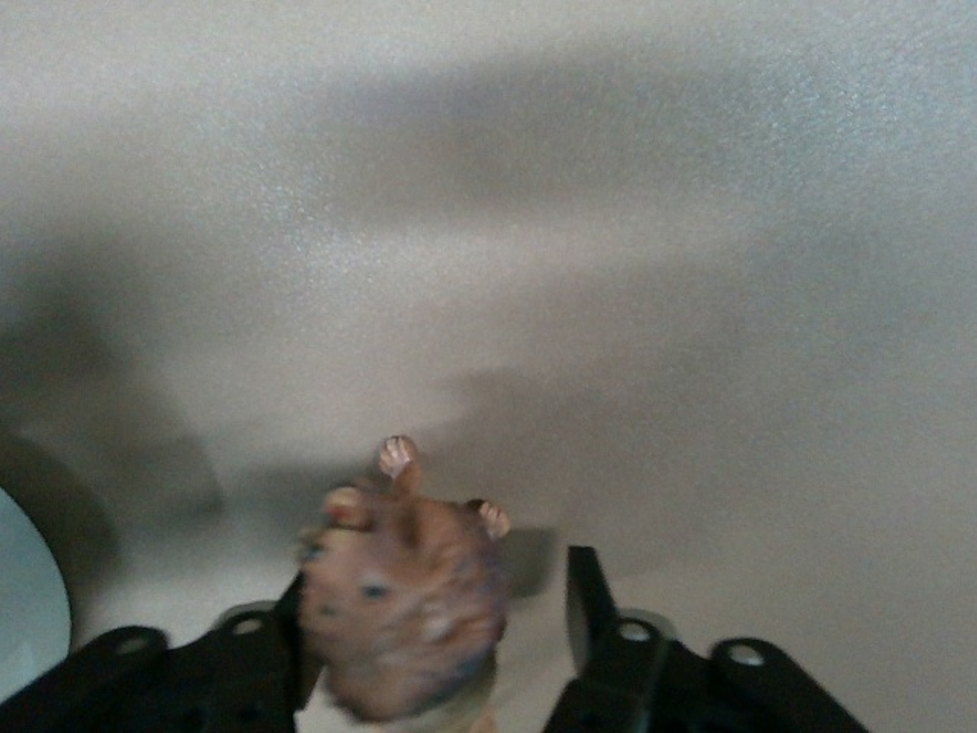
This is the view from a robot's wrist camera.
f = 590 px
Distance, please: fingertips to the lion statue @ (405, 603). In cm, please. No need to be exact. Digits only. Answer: 9
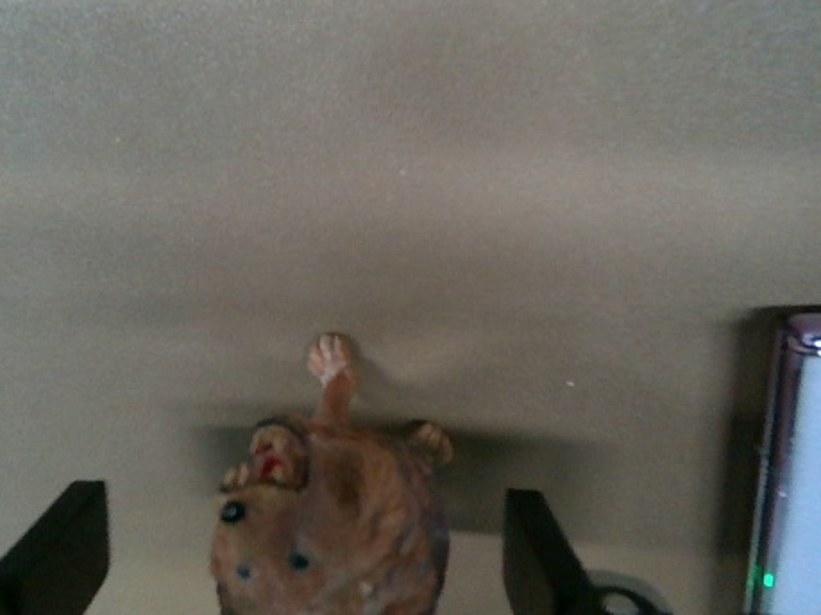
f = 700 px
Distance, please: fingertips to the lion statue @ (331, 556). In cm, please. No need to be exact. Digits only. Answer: 6
